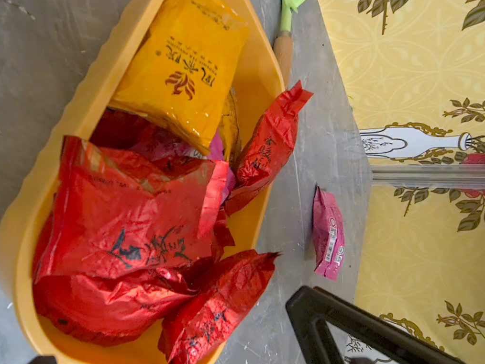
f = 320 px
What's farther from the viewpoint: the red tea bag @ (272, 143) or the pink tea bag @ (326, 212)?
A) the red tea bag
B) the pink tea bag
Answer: B)
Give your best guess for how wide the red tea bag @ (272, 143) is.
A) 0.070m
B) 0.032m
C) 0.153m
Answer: B)
